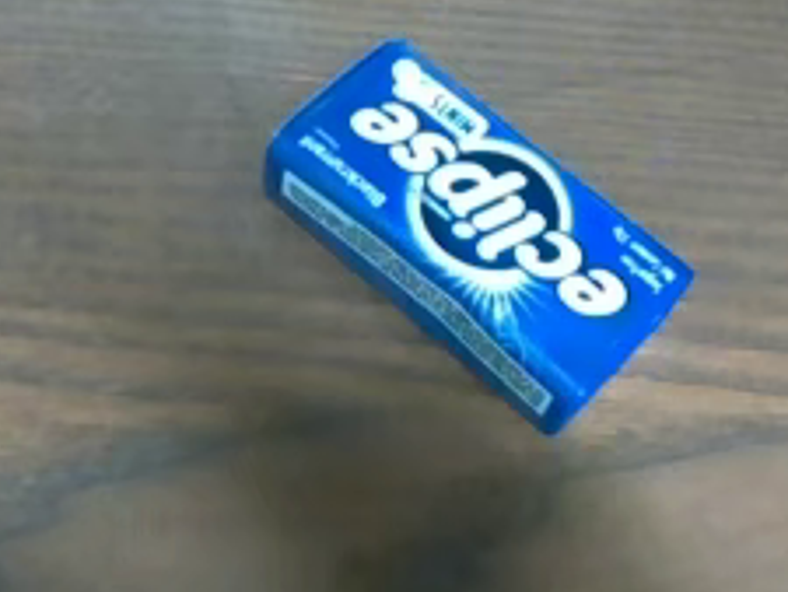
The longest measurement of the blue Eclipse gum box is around 3.0 inches.
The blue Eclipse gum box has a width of 1.6 inches.
